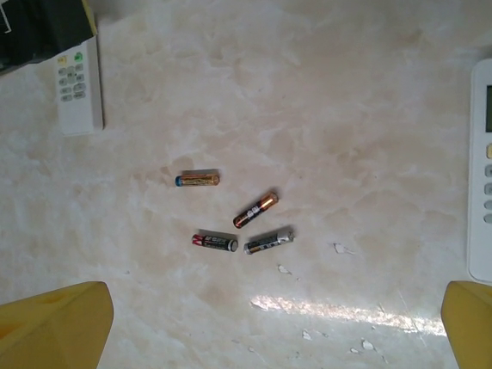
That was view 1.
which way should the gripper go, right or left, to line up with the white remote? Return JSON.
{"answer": "left"}

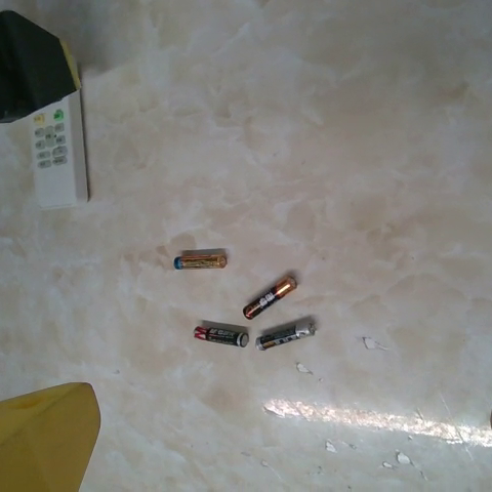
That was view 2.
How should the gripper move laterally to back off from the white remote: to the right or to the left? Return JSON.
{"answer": "right"}

